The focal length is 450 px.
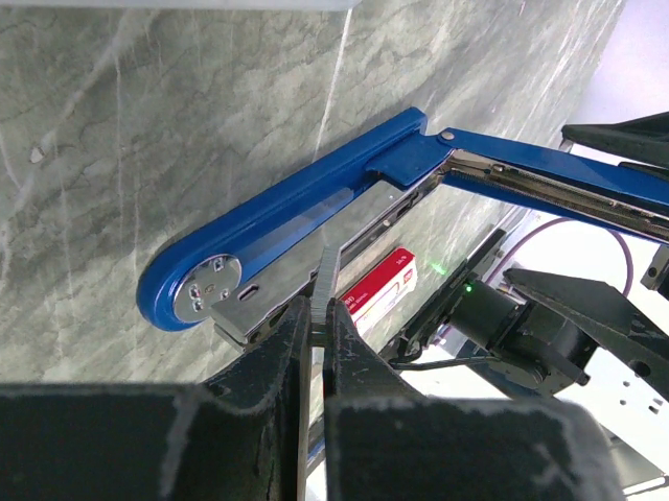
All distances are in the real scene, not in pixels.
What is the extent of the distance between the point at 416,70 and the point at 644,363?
18.5 cm

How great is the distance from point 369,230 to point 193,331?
0.265 feet

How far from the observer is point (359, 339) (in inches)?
4.12

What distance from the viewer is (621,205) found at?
0.196m

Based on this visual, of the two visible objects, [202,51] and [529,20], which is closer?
[202,51]

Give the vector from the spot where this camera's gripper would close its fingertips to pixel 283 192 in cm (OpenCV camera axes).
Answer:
(-1.5, -4.1, 2.5)

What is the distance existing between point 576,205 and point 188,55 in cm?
17.4

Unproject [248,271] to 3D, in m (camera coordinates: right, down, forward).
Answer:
(-0.032, 0.008, 0.166)

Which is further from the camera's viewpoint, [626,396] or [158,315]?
[626,396]

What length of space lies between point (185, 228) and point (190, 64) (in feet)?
0.172

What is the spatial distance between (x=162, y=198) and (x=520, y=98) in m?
0.298

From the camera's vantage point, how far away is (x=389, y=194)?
0.189 m

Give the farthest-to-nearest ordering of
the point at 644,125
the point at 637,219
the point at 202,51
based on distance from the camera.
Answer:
the point at 644,125
the point at 637,219
the point at 202,51

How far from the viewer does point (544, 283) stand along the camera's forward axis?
0.838 ft

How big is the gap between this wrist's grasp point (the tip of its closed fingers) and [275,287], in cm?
1.8

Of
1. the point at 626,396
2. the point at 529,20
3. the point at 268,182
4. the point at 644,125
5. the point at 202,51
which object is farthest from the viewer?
the point at 626,396

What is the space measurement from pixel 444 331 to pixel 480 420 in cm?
52.3

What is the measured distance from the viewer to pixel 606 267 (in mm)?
698

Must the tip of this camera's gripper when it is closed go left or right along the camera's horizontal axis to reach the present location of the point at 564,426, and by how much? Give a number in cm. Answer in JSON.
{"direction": "right", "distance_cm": 2.1}

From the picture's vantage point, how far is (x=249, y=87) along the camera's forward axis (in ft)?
0.442

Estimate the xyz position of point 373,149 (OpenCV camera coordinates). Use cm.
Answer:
(1.8, -4.6, 20.6)

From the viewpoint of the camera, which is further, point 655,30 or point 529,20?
point 655,30

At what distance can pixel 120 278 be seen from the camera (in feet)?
0.450

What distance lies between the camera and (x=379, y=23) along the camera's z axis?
6.49 inches

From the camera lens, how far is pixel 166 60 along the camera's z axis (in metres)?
0.111

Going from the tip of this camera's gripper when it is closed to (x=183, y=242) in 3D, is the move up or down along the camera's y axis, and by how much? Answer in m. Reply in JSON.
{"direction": "up", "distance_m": 0.021}

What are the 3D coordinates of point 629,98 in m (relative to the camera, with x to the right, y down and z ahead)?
(0.340, -0.175, 0.512)
